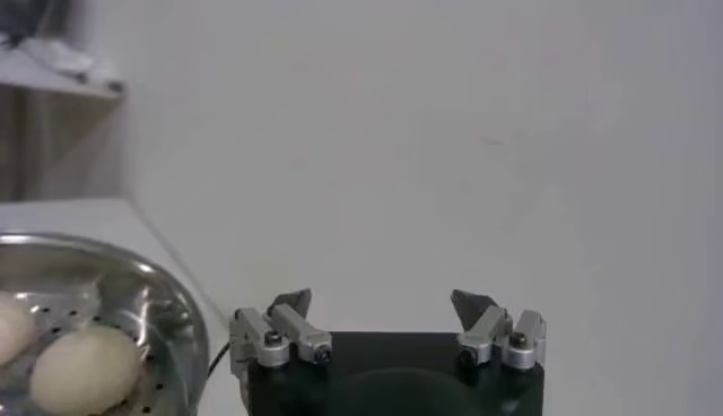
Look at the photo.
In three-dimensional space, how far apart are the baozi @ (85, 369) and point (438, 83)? approx. 39.9 cm
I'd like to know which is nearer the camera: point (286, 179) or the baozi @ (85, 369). the baozi @ (85, 369)
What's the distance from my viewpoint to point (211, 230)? approx. 62.3 cm
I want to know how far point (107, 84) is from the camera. approx. 79.1 cm
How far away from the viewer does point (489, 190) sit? approx. 33.7 cm
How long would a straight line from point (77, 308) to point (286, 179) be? approx. 26.6 cm
